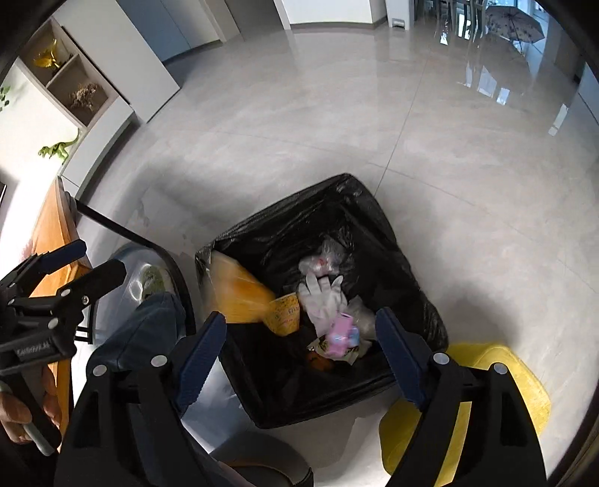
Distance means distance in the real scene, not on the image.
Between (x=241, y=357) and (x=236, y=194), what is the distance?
52.1 cm

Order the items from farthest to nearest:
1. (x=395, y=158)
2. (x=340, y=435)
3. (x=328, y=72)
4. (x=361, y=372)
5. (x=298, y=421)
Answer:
(x=328, y=72) > (x=395, y=158) > (x=340, y=435) > (x=361, y=372) > (x=298, y=421)

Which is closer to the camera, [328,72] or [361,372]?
[361,372]

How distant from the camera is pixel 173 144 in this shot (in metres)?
0.939

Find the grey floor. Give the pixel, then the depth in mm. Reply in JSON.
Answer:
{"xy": [337, 124], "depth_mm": 694}

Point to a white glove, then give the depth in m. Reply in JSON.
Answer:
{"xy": [322, 296], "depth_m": 0.454}

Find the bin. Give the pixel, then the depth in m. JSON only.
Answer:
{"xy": [373, 250], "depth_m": 0.350}

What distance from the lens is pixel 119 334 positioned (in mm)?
314

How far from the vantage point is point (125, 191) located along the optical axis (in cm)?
94.6

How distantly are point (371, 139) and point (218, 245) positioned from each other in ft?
1.830

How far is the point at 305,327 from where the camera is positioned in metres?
0.459

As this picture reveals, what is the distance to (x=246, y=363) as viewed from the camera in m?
0.323

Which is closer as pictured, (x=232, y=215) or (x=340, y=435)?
(x=340, y=435)

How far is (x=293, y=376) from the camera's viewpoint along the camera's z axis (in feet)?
1.149

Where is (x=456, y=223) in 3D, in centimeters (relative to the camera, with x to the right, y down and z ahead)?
(39.6, -7.5, 49.2)

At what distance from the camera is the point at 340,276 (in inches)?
18.23

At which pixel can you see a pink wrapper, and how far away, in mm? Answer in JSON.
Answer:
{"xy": [343, 333], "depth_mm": 385}

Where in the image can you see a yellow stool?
[498, 360]

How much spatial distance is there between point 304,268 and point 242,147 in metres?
0.549

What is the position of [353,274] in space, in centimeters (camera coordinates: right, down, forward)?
(10.4, 4.4, 45.7)

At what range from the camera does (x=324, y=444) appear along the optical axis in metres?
0.402

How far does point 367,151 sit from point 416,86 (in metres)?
0.477
